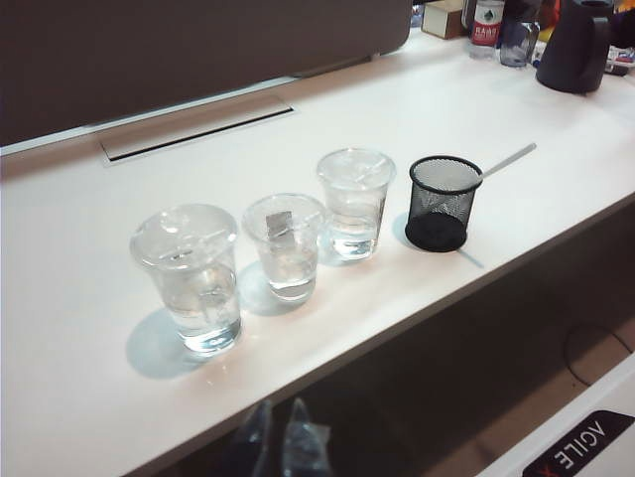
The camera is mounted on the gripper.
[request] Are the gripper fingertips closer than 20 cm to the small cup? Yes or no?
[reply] No.
